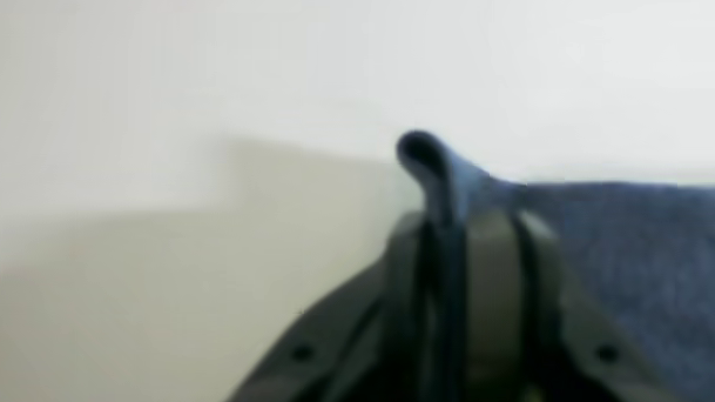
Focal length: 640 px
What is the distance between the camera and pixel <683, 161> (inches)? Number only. 5
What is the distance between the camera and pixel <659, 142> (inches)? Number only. 5
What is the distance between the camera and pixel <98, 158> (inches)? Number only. 5
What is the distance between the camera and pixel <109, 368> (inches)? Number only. 6
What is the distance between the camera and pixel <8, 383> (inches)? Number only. 6
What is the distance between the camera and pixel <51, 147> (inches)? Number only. 6
